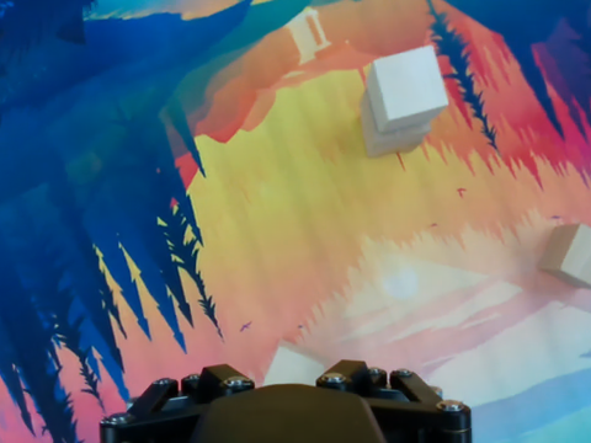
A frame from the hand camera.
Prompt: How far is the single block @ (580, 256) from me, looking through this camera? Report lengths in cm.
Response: 32.7 centimetres or so.

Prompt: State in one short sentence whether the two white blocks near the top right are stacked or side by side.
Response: They are stacked, one on top of the other.

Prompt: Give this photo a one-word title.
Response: Blocks

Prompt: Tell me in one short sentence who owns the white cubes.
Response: I can't tell from the photo who owns them.

